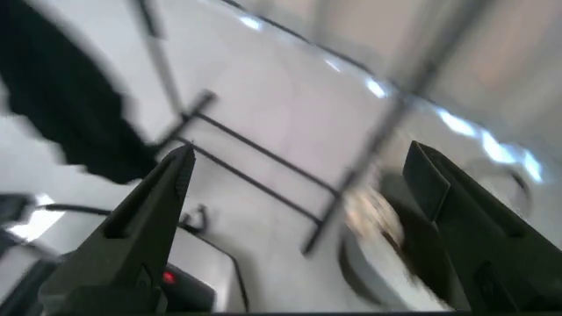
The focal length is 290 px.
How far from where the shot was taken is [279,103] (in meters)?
1.347

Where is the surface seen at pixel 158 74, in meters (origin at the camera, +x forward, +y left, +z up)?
(1.359, 0.580, 0.411)

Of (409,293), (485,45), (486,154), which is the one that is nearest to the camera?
(409,293)

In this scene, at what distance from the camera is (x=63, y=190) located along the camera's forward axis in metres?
1.056

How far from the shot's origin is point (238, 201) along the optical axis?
3.626 ft

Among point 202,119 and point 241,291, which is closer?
point 241,291

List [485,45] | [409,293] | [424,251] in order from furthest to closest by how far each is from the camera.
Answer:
1. [485,45]
2. [424,251]
3. [409,293]

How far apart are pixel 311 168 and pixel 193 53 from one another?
0.857 metres

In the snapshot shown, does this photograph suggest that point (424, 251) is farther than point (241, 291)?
Yes

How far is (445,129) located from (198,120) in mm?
1159

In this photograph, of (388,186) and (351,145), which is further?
(351,145)

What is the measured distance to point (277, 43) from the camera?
59.95 inches

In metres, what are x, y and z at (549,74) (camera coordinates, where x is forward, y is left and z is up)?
(1.016, -0.981, 0.311)

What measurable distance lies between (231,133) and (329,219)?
551 mm

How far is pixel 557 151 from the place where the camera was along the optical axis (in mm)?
1179

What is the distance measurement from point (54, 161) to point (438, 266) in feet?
4.751

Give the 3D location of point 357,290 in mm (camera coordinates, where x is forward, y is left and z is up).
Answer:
(944, -262, -436)

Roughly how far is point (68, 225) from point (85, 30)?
3.401 feet

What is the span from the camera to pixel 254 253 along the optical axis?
40.34 inches

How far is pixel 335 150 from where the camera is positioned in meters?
1.249

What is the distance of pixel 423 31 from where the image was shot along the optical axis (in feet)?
3.697

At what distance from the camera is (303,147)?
1.243 m

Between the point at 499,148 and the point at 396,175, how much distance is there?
30.49 inches
